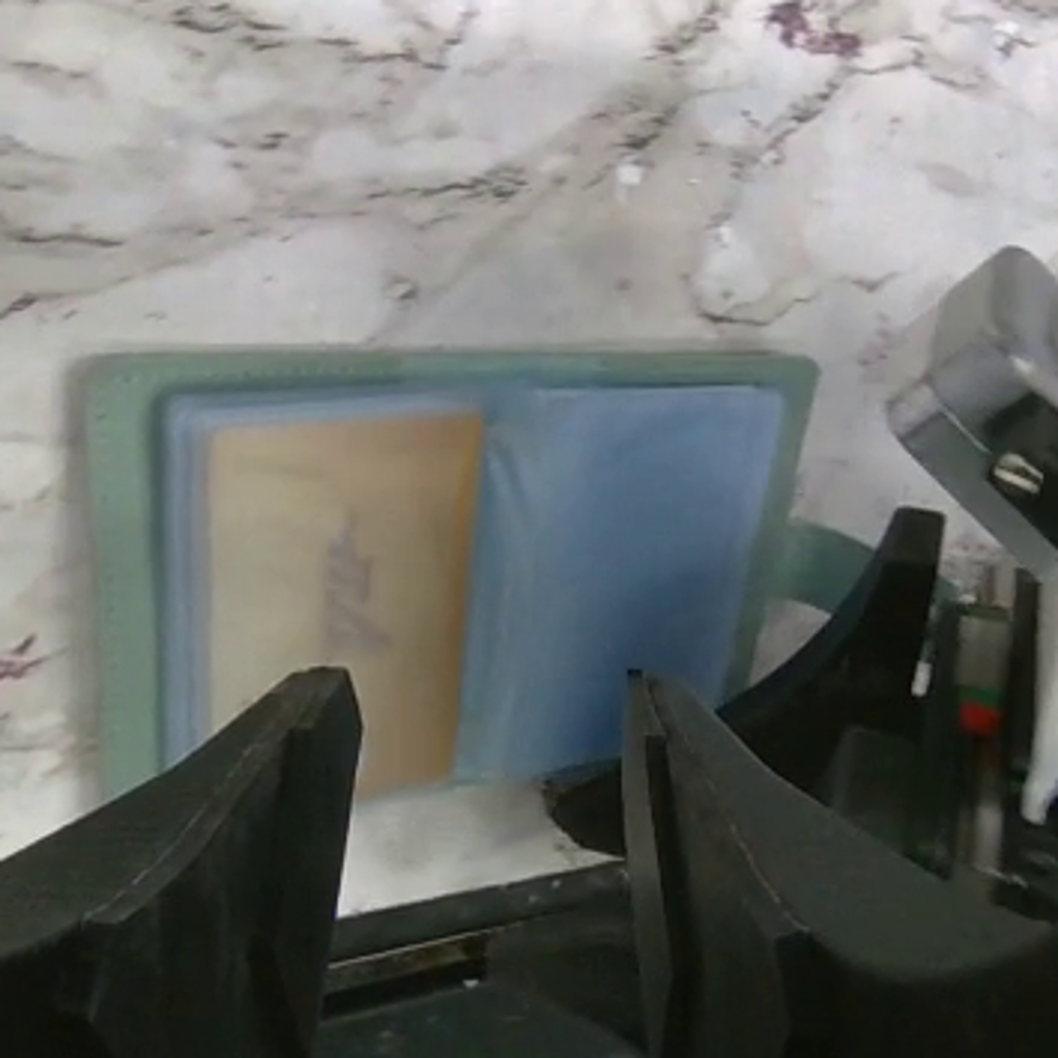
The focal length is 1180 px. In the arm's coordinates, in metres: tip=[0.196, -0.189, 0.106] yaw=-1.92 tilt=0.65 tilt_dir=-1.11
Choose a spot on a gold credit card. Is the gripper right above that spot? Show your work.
Gold credit card: pixel (339, 524)
Going straight down, the gripper lands at: (275, 474)
Offset right in the image ≈ 0.012 m
Offset up in the image ≈ -0.013 m
Image right, in the arm's axes = (cos(yaw), sin(yaw)) = (cos(-1.92), sin(-1.92)) = (-0.342, -0.940)
Image up, in the arm's axes = (-sin(yaw), cos(yaw)) = (0.940, -0.342)
Move = offset right · image right + offset up · image up = 0.012 · (-0.342, -0.940) + (-0.013) · (0.940, -0.342) = (-0.016, -0.007) m
Goal = tip + move = (0.196, -0.189) + (-0.016, -0.007) = (0.180, -0.196) m
Length of the move = √((-0.016)² + (-0.007)²) = 0.017 m
Lined up (within 0.02 m)? 0.017 < 0.02, so yes
